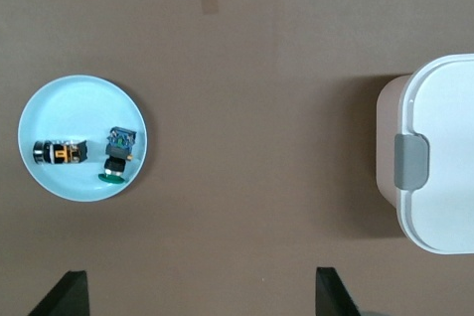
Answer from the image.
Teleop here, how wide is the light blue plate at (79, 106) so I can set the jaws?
approximately 7.3 inches
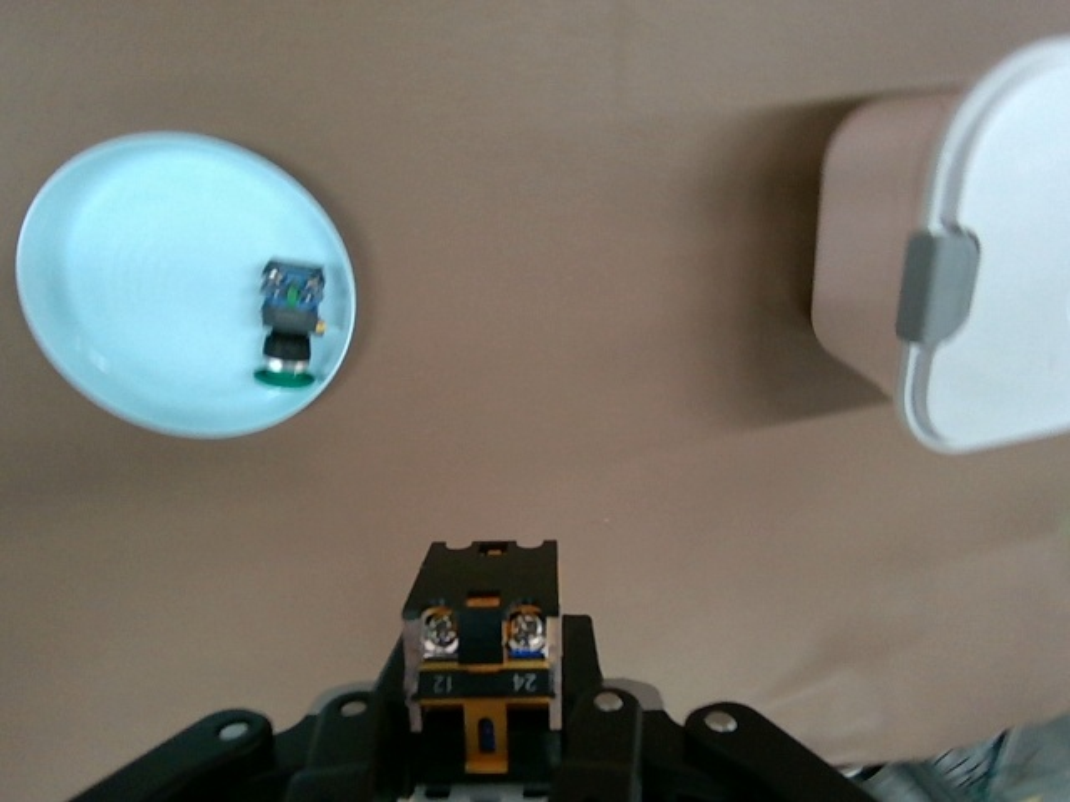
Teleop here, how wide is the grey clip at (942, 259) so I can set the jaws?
approximately 1.5 inches
